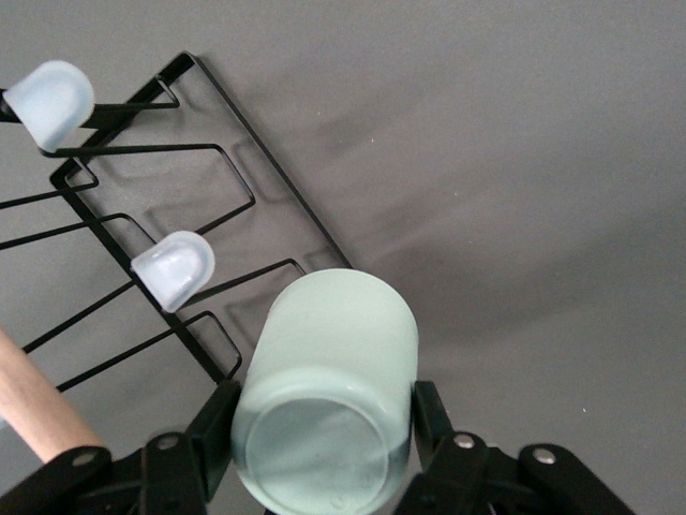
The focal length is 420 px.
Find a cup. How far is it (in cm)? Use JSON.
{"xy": [319, 429], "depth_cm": 12.1}
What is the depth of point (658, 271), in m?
0.273
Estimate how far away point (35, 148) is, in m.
0.283
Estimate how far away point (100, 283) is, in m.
0.303
